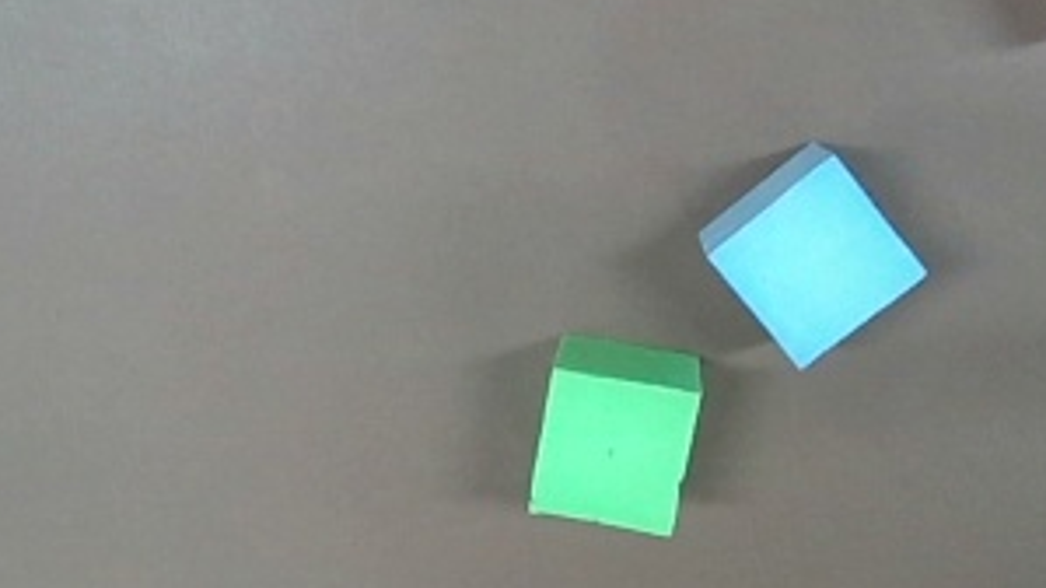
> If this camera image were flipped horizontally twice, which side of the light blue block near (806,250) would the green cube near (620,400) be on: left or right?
left
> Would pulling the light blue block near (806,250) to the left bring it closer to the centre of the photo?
yes
